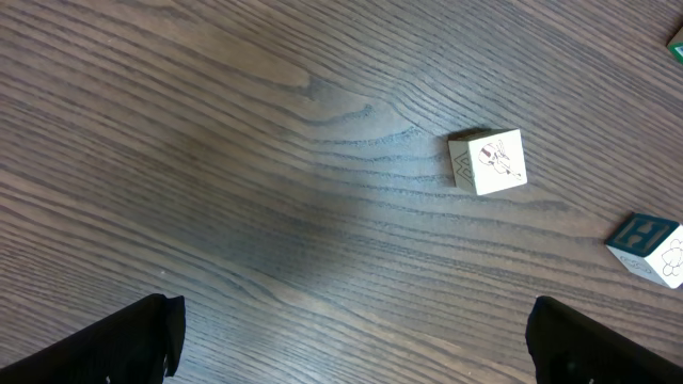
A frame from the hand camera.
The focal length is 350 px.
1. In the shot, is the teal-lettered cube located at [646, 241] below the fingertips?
no
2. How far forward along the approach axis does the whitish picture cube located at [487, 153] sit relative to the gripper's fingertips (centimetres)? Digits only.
10.8
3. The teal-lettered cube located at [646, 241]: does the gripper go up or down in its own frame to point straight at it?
down
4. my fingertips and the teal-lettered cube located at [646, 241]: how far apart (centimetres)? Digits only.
22.6
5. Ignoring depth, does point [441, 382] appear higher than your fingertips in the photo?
no
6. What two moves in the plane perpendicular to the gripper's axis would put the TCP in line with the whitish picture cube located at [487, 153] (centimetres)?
right: 7.9 / up: 0.9
